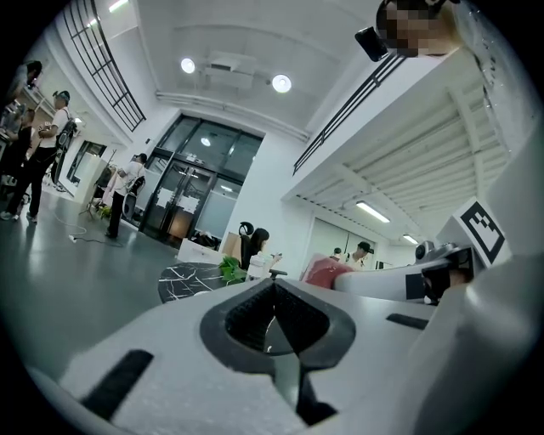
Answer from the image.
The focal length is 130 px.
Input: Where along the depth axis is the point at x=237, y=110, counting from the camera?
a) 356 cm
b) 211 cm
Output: a)
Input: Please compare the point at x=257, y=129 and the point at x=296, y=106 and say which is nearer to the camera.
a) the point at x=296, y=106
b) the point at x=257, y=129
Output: a)
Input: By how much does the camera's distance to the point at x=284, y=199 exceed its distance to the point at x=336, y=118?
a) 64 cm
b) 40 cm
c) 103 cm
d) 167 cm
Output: d)
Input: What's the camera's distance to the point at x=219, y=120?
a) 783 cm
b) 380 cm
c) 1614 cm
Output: b)
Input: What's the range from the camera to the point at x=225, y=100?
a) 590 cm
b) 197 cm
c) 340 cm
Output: c)
